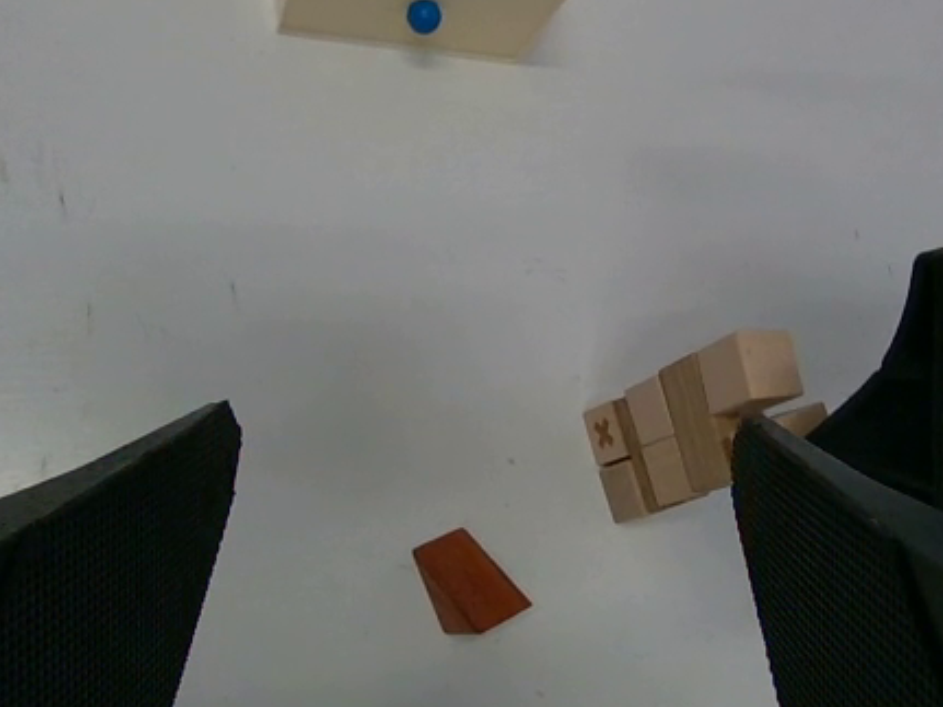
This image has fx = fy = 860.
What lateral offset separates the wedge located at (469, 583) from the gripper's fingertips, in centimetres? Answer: Approximately 1.5 cm to the left.
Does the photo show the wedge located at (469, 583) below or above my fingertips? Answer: In the photo, the wedge located at (469, 583) is below the fingertips.
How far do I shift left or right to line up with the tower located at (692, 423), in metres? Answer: My estimate is 0.086 m to the right.
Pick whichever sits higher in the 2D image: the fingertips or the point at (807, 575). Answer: In the 2D image, the fingertips appear higher than the point at (807, 575).
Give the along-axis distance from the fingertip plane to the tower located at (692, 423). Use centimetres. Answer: I'd say 13.2 cm.
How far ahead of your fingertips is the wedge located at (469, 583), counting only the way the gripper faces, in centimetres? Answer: The wedge located at (469, 583) is 7.4 cm ahead.
